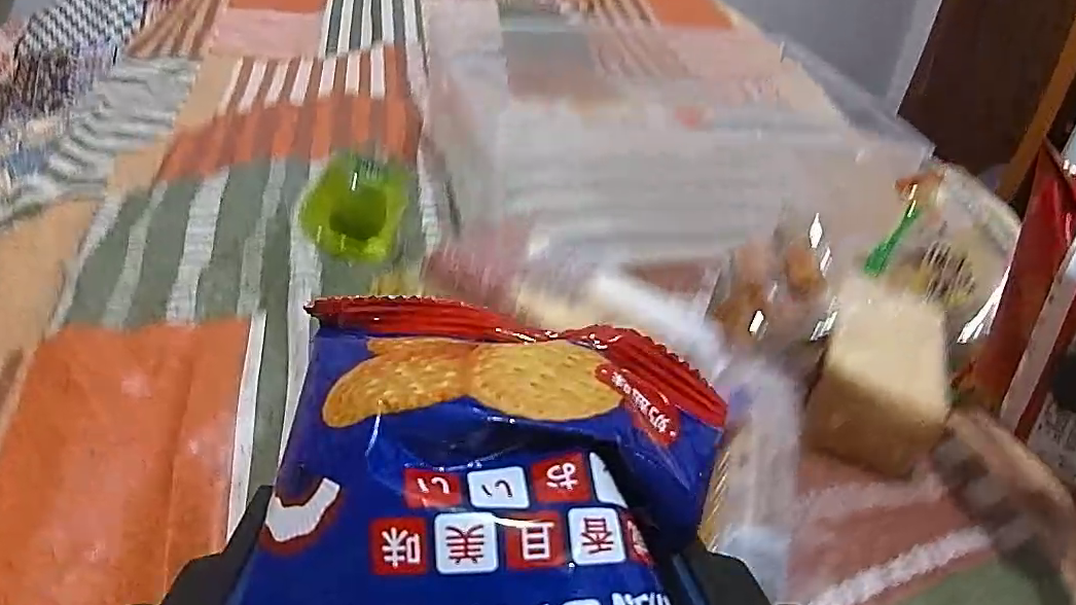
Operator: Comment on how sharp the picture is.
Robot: The packet in front is fairly sharp, but much of the rest is blurred, apparently by motion.
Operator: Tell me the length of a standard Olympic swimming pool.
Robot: 50 metres
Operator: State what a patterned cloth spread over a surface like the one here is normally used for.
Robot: Covering a bed or table
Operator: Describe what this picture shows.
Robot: A blue and red packet with crackers pictured on it is at the front, above a striped, multicoloured cloth with a small green object and some clear plastic packaging on it.
Operator: closer one? the small green cup @ x=357, y=208 / the blue biscuit packet @ x=478, y=556
Return JSON.
Robot: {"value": "blue biscuit packet"}
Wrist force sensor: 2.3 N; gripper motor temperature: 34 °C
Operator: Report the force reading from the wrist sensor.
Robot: The wrist force sensor reads 2.3 N.
Operator: What gripper opening do I need for the small green cup @ x=357, y=208? I need it in centimetres. Return JSON.
Robot: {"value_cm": 5.2}
